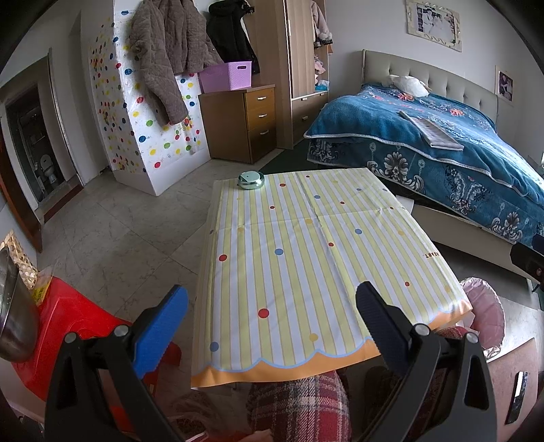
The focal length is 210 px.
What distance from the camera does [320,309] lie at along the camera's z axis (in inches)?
10.77

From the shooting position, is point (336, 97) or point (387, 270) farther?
point (336, 97)

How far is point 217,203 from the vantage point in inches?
19.54

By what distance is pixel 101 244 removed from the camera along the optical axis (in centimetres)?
102.9

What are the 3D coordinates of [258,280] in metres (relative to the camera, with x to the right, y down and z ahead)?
(-0.019, 0.079, 0.318)

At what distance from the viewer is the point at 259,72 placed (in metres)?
1.34

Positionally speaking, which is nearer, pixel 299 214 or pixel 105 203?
pixel 299 214

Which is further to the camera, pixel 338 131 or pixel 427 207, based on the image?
pixel 427 207

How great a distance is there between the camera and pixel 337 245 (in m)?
0.36

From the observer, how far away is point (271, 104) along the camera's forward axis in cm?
143.4

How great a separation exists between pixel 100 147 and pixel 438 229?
127.87 inches

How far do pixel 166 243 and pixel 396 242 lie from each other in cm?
103.0

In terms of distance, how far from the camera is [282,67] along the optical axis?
124.4 centimetres

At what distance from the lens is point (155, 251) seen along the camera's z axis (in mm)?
973

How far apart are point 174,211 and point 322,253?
111.2 cm

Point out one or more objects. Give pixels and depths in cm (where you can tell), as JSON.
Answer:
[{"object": "red plastic stool", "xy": [78, 326]}, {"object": "pink liner", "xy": [484, 312]}, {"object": "table", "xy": [306, 258], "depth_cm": 34.5}, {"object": "metal bowl", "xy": [13, 316]}, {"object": "small round metal tin", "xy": [251, 179], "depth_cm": 50.9}]

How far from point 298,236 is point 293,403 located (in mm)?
279

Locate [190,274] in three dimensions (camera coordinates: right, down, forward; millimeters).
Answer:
(-357, 196, 860)
